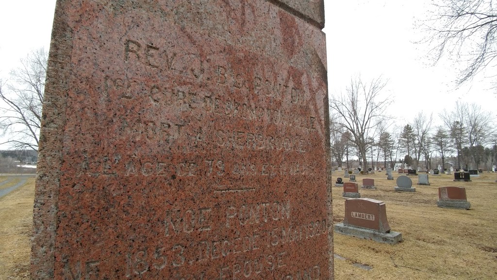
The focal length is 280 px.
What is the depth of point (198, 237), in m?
1.811
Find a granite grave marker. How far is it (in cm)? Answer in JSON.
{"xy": [367, 221], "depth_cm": 493.9}
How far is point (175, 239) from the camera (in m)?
1.758
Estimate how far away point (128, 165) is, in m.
1.699
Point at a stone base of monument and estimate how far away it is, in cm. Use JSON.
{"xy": [369, 234], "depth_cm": 479.1}
